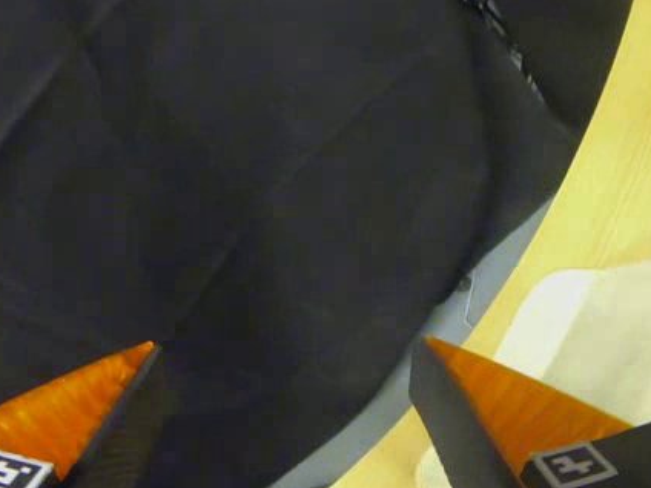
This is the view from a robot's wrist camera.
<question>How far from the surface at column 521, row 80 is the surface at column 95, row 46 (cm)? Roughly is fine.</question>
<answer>Around 78 cm.</answer>
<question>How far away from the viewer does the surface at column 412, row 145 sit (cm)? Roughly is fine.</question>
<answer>Around 78 cm.</answer>
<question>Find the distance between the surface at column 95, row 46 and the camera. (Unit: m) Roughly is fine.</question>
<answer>Around 0.44 m.</answer>
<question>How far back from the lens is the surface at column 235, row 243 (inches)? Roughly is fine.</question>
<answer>Around 26 in.</answer>
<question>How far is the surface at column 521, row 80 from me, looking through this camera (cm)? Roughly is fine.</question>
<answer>Around 89 cm.</answer>
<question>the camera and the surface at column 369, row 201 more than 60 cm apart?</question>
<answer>Yes.</answer>
